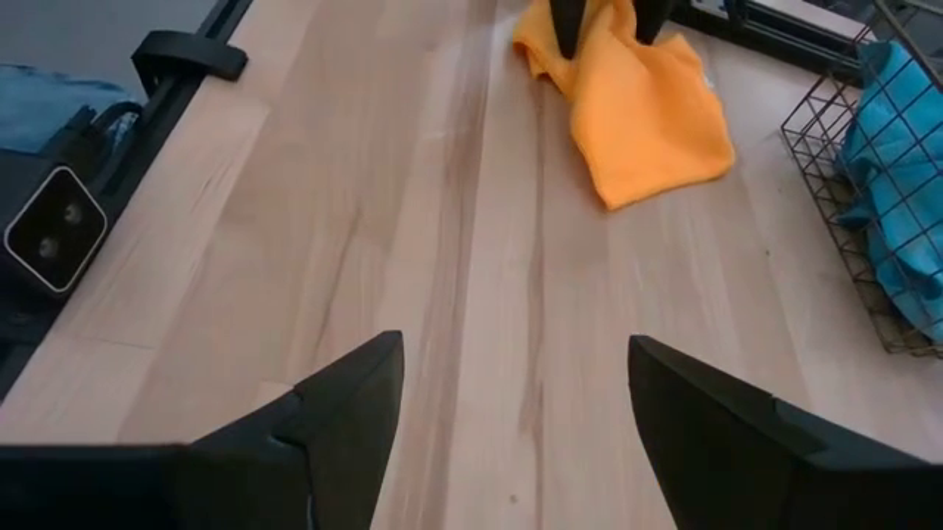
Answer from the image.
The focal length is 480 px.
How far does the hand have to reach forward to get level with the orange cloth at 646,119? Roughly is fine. 30 cm more.
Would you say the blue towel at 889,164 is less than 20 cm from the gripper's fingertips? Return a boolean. False
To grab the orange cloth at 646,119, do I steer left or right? Pretty sure it's right.
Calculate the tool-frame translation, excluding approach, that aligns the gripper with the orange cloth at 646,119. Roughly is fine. Go 12 cm right and 3 cm up.
